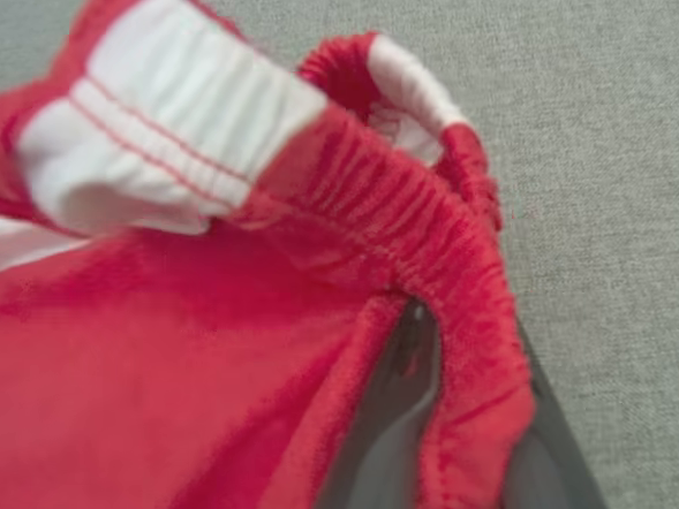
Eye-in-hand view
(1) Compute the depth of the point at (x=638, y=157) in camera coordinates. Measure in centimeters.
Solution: 15
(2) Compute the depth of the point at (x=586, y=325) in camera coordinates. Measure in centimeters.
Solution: 13
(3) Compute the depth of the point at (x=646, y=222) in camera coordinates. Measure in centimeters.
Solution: 14
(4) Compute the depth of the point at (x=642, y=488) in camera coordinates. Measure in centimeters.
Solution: 11
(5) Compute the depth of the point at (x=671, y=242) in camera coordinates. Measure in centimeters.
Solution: 13
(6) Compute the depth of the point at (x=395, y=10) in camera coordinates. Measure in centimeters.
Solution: 20
